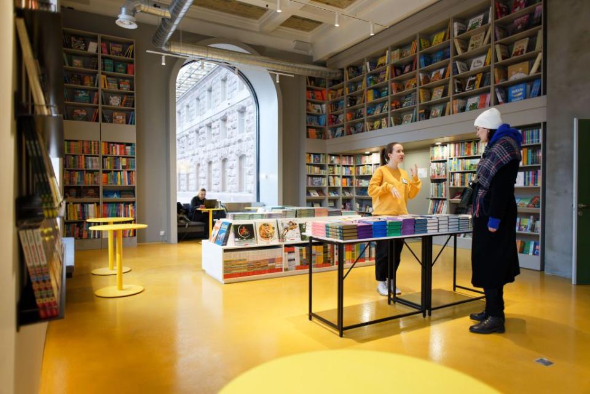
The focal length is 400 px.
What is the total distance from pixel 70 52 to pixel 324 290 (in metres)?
6.76

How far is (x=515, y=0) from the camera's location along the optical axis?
6.31 metres

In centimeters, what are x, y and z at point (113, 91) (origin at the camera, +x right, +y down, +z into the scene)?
(-369, -214, 809)

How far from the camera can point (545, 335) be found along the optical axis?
323cm

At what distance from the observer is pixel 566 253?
533cm

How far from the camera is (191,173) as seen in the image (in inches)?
768

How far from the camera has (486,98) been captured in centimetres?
673

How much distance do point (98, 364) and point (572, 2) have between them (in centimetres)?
675

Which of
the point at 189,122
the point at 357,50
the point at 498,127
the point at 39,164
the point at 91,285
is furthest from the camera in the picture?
the point at 189,122

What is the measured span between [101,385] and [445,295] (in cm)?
352

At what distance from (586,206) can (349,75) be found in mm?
6285

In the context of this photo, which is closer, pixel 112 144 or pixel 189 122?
pixel 112 144

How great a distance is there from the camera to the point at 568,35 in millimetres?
5316

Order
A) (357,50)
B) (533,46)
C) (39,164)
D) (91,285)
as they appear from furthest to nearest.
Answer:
(357,50) > (533,46) > (91,285) > (39,164)

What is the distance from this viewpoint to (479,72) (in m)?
7.01

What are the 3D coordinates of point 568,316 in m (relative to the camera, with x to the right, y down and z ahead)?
(2.55, 1.11, 3.71)

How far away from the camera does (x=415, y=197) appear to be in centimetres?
887

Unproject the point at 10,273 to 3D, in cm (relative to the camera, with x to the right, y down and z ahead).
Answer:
(-85, 23, 119)

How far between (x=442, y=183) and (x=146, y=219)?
6.21 metres

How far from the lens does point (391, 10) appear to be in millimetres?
7875

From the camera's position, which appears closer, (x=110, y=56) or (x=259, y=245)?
(x=259, y=245)

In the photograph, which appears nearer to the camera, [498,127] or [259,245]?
[498,127]

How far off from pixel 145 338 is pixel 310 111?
26.5ft
